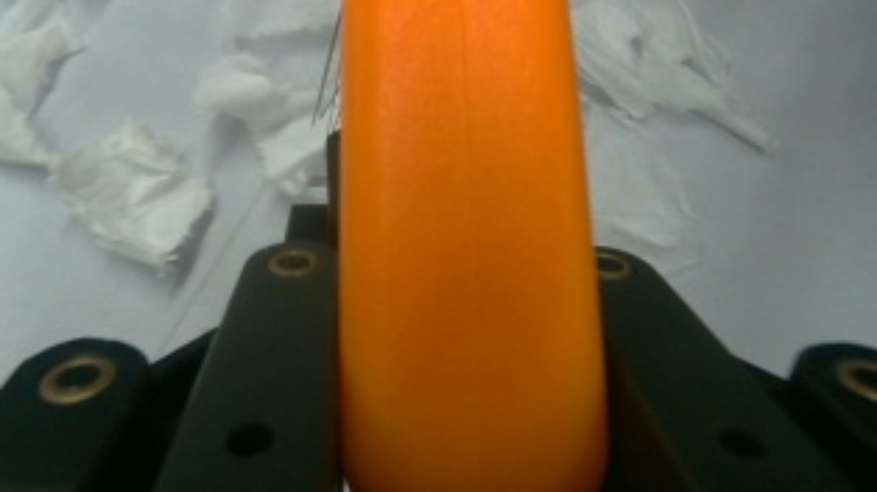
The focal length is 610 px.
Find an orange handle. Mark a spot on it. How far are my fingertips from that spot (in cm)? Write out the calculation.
Where the fingertips would meet: pixel (401, 205), depth: about 10.8 cm
Orange handle: pixel (476, 420), depth: about 6.2 cm
Forward = object depth - fingertip depth = 6.2 - 10.8 = -4.6 cm
Right of the fingertips: about 0.6 cm
Down from the fingertips: about 2.4 cm
Straight-line distance = sqrt(forward^2 + right^2 + down^2) = sqrt((-4.6)^2 + 0.6^2 + 2.4^2) = 5.2 cm
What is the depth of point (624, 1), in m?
0.205
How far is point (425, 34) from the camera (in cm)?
7.0
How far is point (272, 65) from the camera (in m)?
0.197
